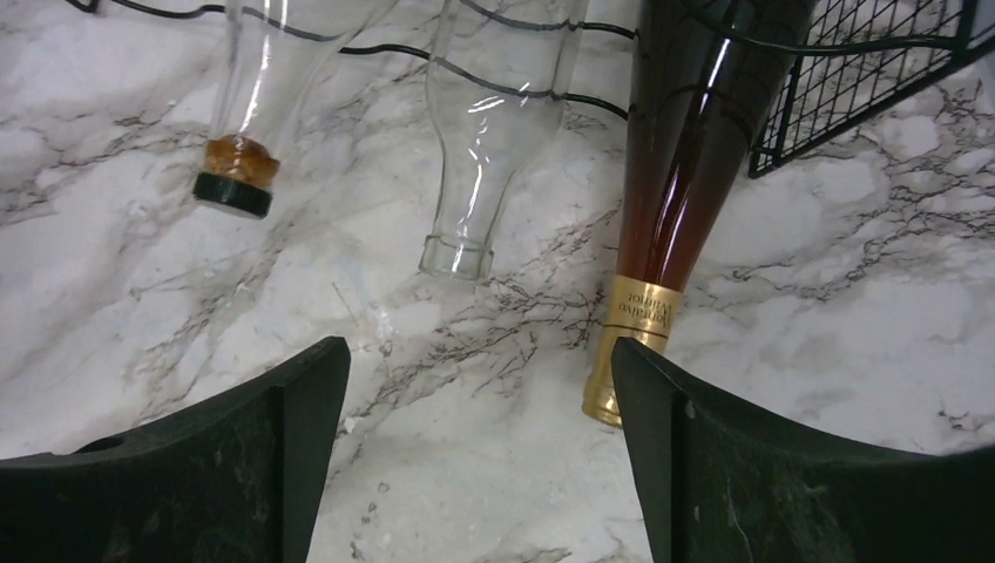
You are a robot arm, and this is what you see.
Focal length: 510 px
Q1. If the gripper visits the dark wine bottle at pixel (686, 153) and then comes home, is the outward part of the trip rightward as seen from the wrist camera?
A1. yes

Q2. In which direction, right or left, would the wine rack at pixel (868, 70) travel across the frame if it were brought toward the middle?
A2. left

